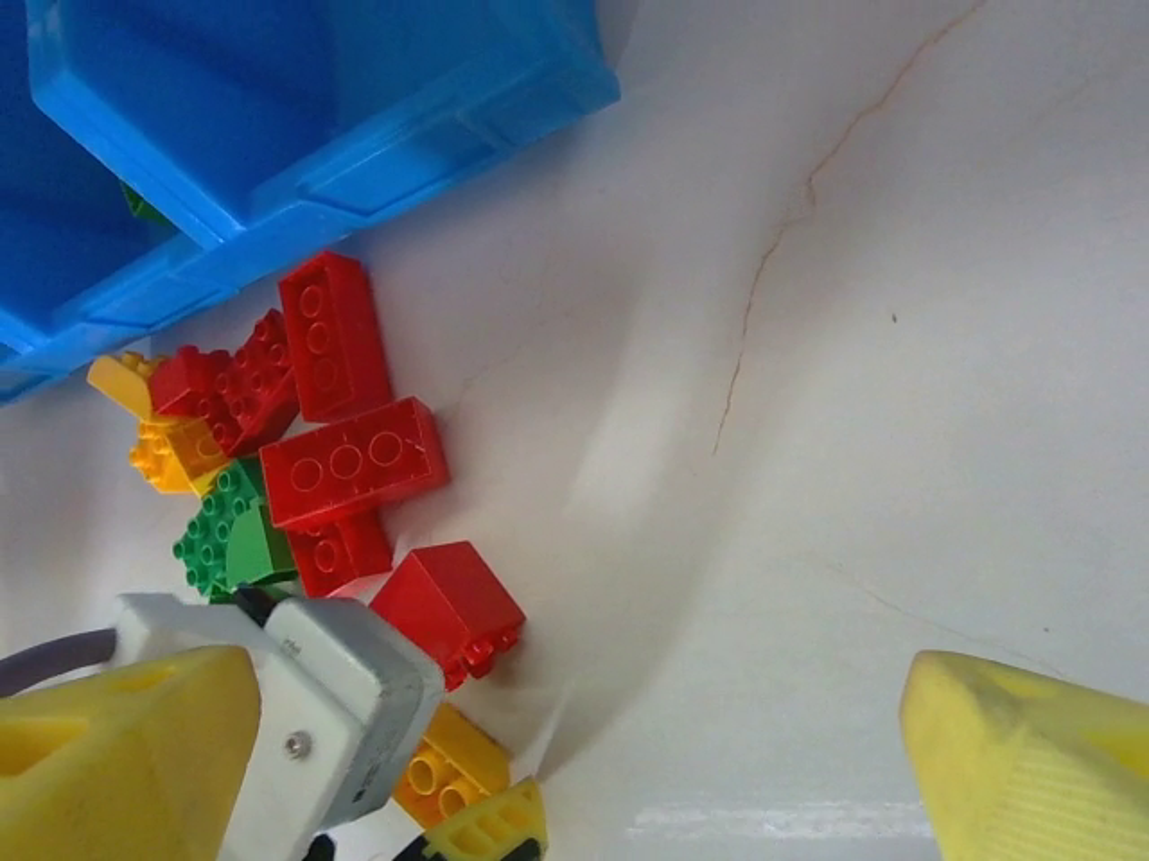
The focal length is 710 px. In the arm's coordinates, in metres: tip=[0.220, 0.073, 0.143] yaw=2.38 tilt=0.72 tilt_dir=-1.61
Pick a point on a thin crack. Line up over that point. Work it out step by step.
Thin crack: at (880, 103)
Spot straight below the gripper: (802, 563)
Offset right in the image ≈ 0.024 m
Offset up in the image ≈ 0.133 m
Image right, in the arm's axes = (cos(yaw), sin(yaw)) = (cos(2.38), sin(2.38)) = (-0.724, 0.690)
Image up, in the arm's axes = (-sin(yaw), cos(yaw)) = (-0.690, -0.724)
Move = offset right × image right + offset up × image up = 0.024 × (-0.724, 0.690) + 0.133 × (-0.690, -0.724) = (-0.109, -0.080) m
Target = tip + move = (0.220, 0.073) + (-0.109, -0.080) = (0.111, -0.007) m
Distance to move = √((-0.109)² + (-0.080)²) = 0.135 m
Lined up already (within 0.02 m)? 0.135 ≥ 0.02, so no
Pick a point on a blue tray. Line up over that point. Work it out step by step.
Blue tray: at (280, 126)
Spot straight below the gripper: (802, 563)
Offset right in the image ≈ -0.192 m
Offset up in the image ≈ 0.164 m
Image right, in the arm's axes = (cos(yaw), sin(yaw)) = (cos(2.38), sin(2.38)) = (-0.724, 0.690)
Image up, in the arm's axes = (-sin(yaw), cos(yaw)) = (-0.690, -0.724)
Move = offset right × image right + offset up × image up = -0.192 × (-0.724, 0.690) + 0.164 × (-0.690, -0.724) = (0.026, -0.251) m
Target = tip + move = (0.220, 0.073) + (0.026, -0.251) = (0.246, -0.178) m
Distance to move = √(0.026² + (-0.251)²) = 0.252 m
Lined up already (within 0.02 m)? 0.252 ≥ 0.02, so no
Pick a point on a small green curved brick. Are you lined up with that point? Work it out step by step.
Small green curved brick: at (201, 547)
Spot straight below the gripper: (802, 563)
Offset right in the image ≈ -0.268 m
Offset up in the image ≈ -0.011 m (as if seen from straight overhead; perspective puts the point's pixel above the landing spot)
Image right, in the arm's axes = (cos(yaw), sin(yaw)) = (cos(2.38), sin(2.38)) = (-0.724, 0.690)
Image up, in the arm's axes = (-sin(yaw), cos(yaw)) = (-0.690, -0.724)
Move = offset right × image right + offset up × image up = -0.268 × (-0.724, 0.690) + (-0.011) × (-0.690, -0.724) = (0.202, -0.177) m
Target = tip + move = (0.220, 0.073) + (0.202, -0.177) = (0.422, -0.104) m
Distance to move = √(0.202² + (-0.177)²) = 0.269 m
Lined up (within 0.02 m)? 0.269 ≥ 0.02, so no
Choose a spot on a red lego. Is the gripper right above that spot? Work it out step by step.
Red lego: at (329, 305)
Spot straight below the gripper: (802, 563)
Offset right in the image ≈ -0.181 m
Offset up in the image ≈ 0.093 m
Image right, in the arm's axes = (cos(yaw), sin(yaw)) = (cos(2.38), sin(2.38)) = (-0.724, 0.690)
Image up, in the arm's axes = (-sin(yaw), cos(yaw)) = (-0.690, -0.724)
Move = offset right × image right + offset up × image up = -0.181 × (-0.724, 0.690) + 0.093 × (-0.690, -0.724) = (0.067, -0.192) m
Target = tip + move = (0.220, 0.073) + (0.067, -0.192) = (0.287, -0.119) m
Distance to move = √(0.067² + (-0.192)²) = 0.203 m
Lined up (within 0.02 m)? 0.203 ≥ 0.02, so no
